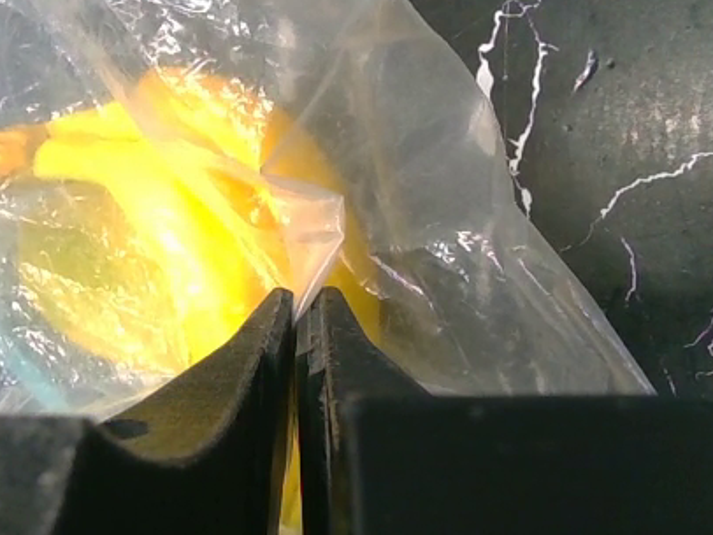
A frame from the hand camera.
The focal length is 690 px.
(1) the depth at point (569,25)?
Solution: The camera is 18 centimetres from point (569,25).
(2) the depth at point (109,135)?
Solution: The camera is 18 centimetres from point (109,135).
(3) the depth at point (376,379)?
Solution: The camera is 9 centimetres from point (376,379).
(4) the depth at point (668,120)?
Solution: The camera is 17 centimetres from point (668,120).
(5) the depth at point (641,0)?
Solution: The camera is 17 centimetres from point (641,0).
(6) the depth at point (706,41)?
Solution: The camera is 16 centimetres from point (706,41).
